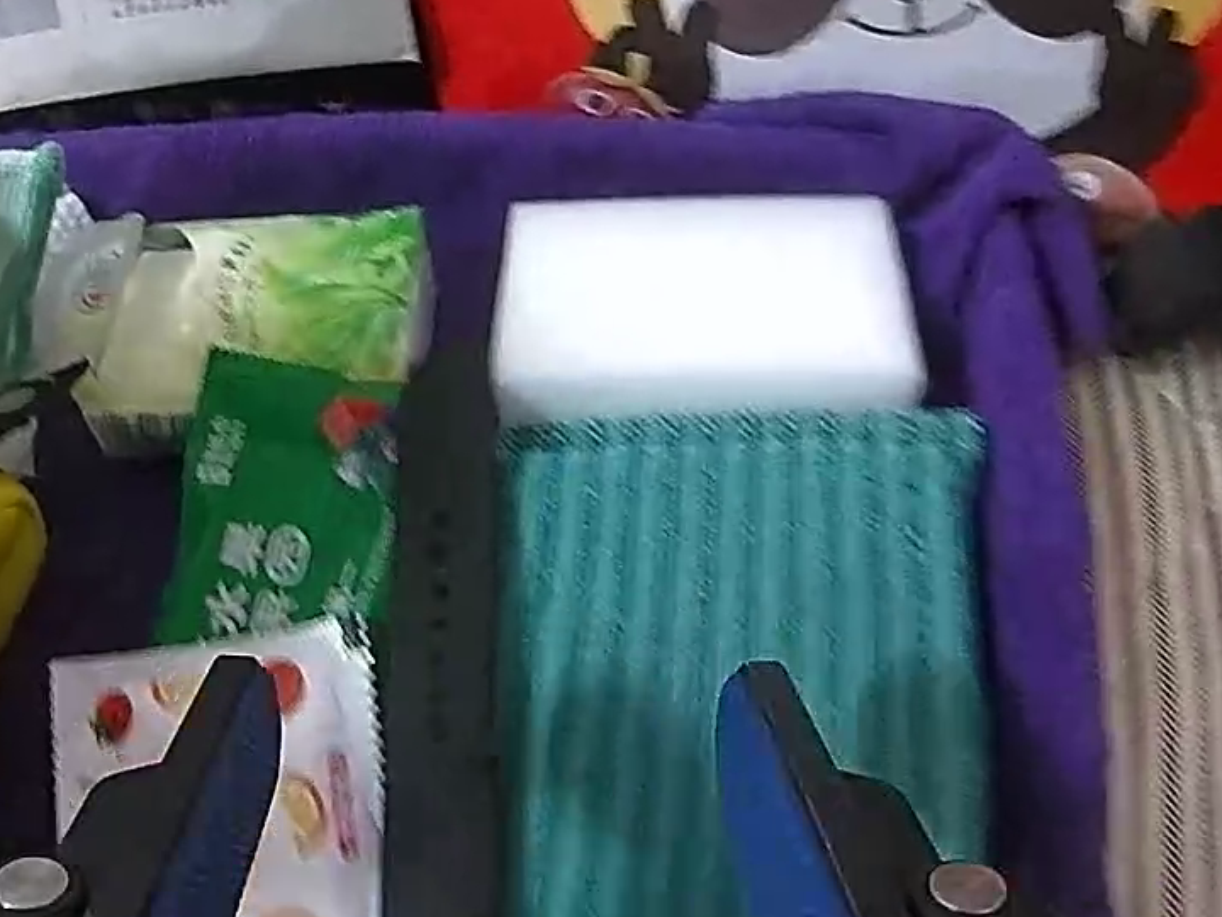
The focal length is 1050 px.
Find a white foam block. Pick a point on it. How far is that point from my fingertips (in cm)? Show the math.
Where the fingertips would meet: pixel (506, 704), depth ≈ 12.9 cm
White foam block: pixel (706, 304), depth ≈ 19.6 cm
Forward = object depth - fingertip depth = 19.6 - 12.9 = 6.7 cm
Right of the fingertips ≈ 3.9 cm
Down from the fingertips ≈ -5.8 cm
Total distance = sqrt(forward^2 + right^2 + down^2) = sqrt(6.7^2 + 3.9^2 + (-5.8)^2) = 9.7 cm
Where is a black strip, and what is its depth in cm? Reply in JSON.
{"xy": [445, 618], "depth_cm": 17.4}
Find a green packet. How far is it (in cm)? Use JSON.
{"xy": [287, 520], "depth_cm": 19.5}
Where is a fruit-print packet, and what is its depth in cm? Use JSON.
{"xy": [306, 792], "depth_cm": 16.4}
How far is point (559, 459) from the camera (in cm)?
18.9
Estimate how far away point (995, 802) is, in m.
0.134
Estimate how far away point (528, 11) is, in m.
0.226
